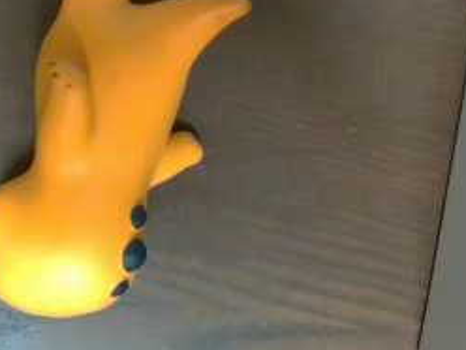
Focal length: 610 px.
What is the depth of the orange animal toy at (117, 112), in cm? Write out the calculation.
True span ≈ 12.9 cm
Opposite edges: (42, 315), (158, 3)
Span in pixels = √((158 − 42)² + (315 − 3)²) = 333 px
Depth = focal length × true span / span in pixels = 610 × 12.9 / 333 = 23.6 cm
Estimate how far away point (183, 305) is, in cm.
29.8
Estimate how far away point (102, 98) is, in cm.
22.1
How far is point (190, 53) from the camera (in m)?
0.237
